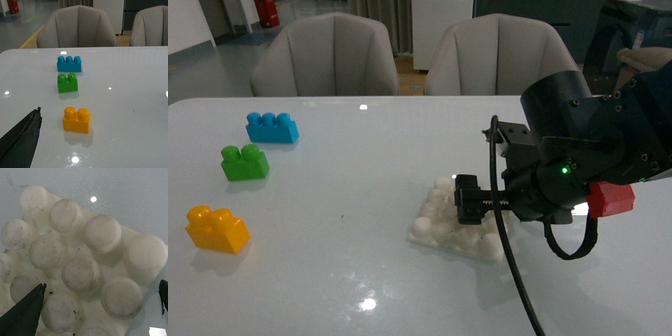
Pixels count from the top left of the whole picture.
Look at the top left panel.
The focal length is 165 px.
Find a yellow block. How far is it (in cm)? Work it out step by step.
Location: (76, 120)
Opposite edges: (62, 118), (90, 121)
Span in the image = √((90 − 62)² + (121 − 118)²) = 28 px
True span ≈ 6.6 cm
Distance = focal length × true span / span in the image = 165 × 6.6 / 28 = 38.9 cm
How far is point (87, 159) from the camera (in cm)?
34.5
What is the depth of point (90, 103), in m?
0.495
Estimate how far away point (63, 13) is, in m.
1.033
